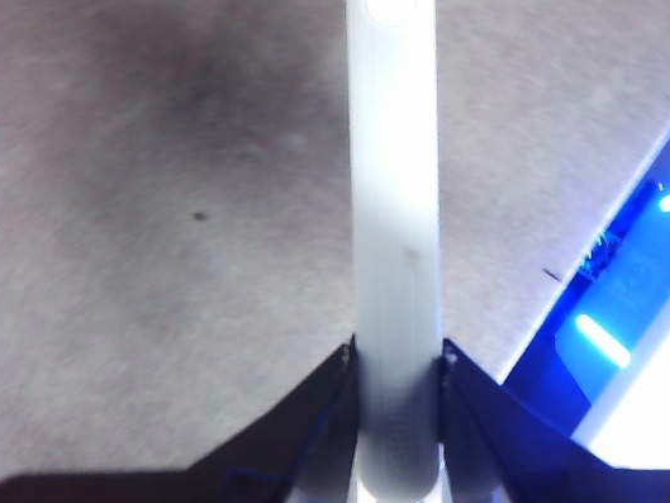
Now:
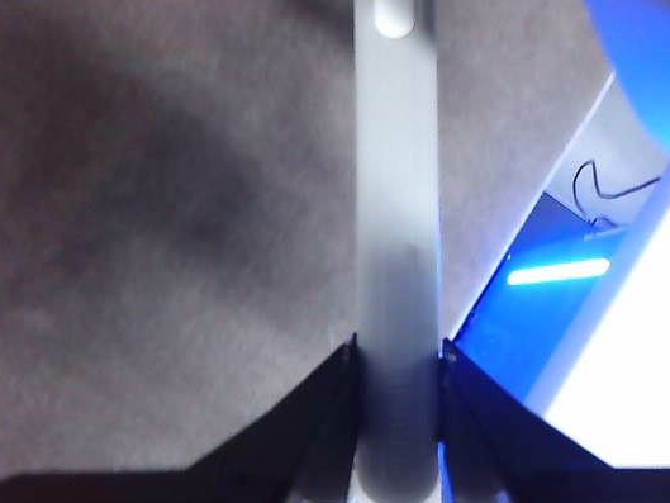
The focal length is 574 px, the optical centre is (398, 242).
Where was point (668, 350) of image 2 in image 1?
out of view
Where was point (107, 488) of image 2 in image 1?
on the gripper
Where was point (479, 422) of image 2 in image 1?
on the gripper
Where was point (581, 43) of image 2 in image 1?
out of view
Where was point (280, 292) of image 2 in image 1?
[486, 122]
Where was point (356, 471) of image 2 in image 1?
moved
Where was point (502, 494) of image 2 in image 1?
on the gripper
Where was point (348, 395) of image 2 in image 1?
on the gripper
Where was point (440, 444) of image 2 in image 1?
moved
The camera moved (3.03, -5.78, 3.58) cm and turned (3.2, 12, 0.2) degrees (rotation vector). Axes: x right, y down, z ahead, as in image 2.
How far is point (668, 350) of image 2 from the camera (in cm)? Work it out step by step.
Match in image 1: out of view, so can't triangulate
Depth by eye ≈ 25.1 cm
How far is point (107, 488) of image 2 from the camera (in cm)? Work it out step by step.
Match in image 1: it moves with the camera, so can't triangulate
Depth by eye ≈ 5.6 cm
